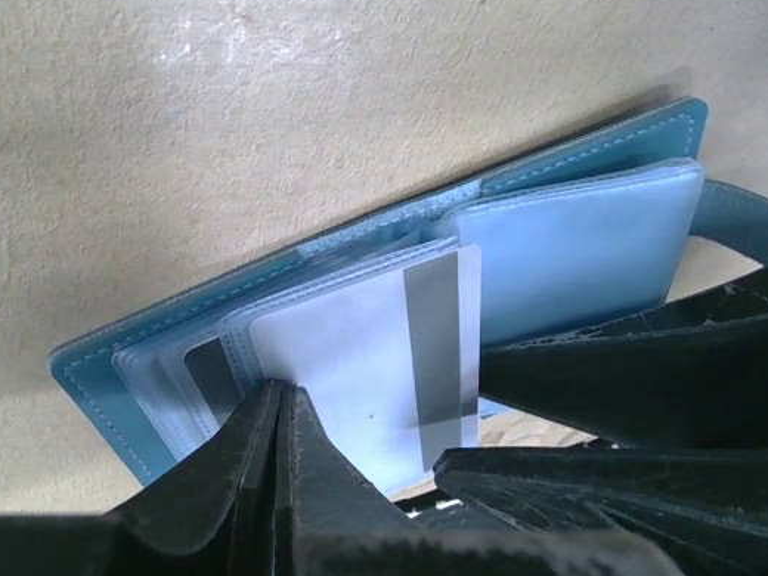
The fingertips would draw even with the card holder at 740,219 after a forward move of 5.5 cm.
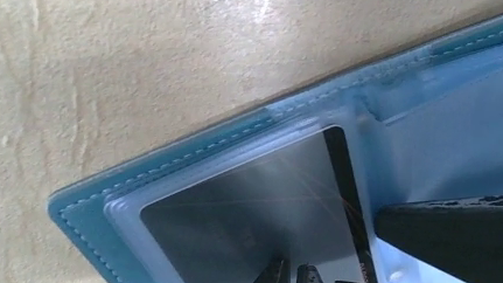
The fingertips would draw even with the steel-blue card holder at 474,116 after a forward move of 2.7 cm.
